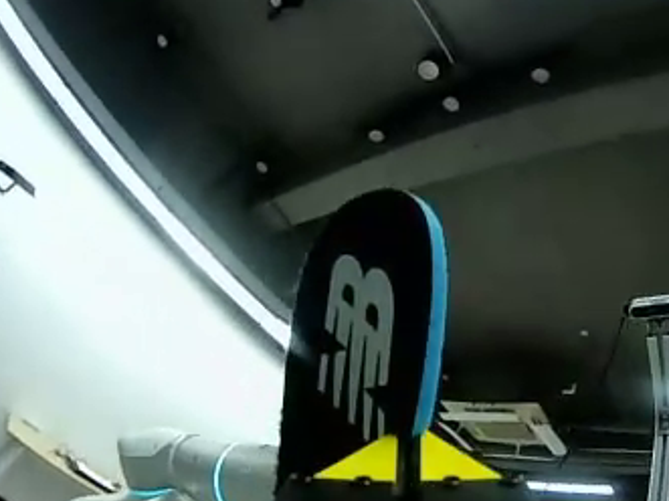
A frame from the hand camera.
Depth estimate for the point at (x=572, y=126), please. (in meters) No need to be exact.
Roughly 1.6 m

What's the depth of the point at (x=526, y=457) in this frame? (in meters) No need to be exact.
Roughly 3.8 m

Is the point at (x=391, y=39) further away from the camera than the point at (x=510, y=332)?
No

Tell me: the point at (x=572, y=433) or the point at (x=393, y=43), which is nearer the camera?
The point at (x=393, y=43)

How far off is the point at (x=572, y=126) from the point at (x=110, y=380)? (in meters) No need to be exact.
Roughly 3.1 m

what is distance of the point at (x=110, y=380) to the camera
(in meters) No need to be exact.
Roughly 2.6 m

How far would I have to move to get from the point at (x=391, y=39) to the point at (x=526, y=457) in a straight line? (in meters) No need to be exact.
Roughly 4.1 m

